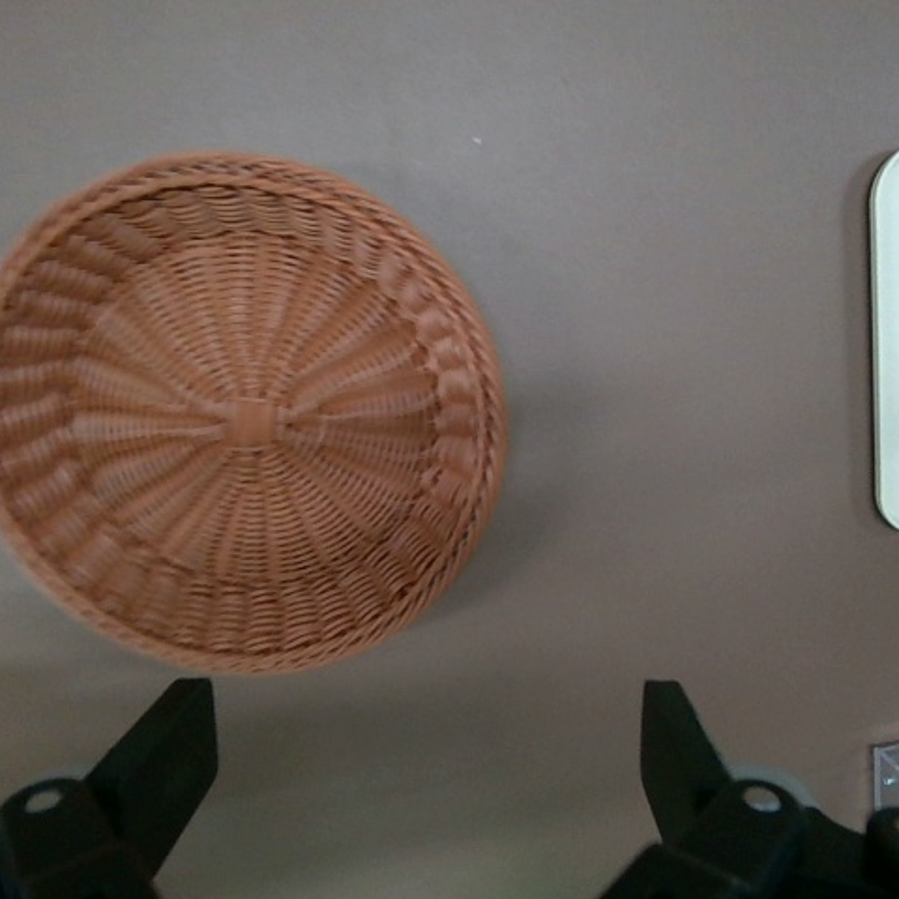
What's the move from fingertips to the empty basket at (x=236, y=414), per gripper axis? Left by 5.5 inches; up by 1.3 inches; forward by 11.3 inches
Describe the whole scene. A round, orange-brown woven basket with nothing in it sits on the left of a plain grey surface. A pale object with rounded corners is partly in view at the right edge, with a small clear or greyish object below it. Two dark gripper fingers reach in from the bottom corners.
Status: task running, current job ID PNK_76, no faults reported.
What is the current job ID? The current job ID is PNK_76.
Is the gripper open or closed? The gripper is open.
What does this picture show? It shows a round woven basket on a plain grey surface, with two dark gripper fingers at the bottom of the view.
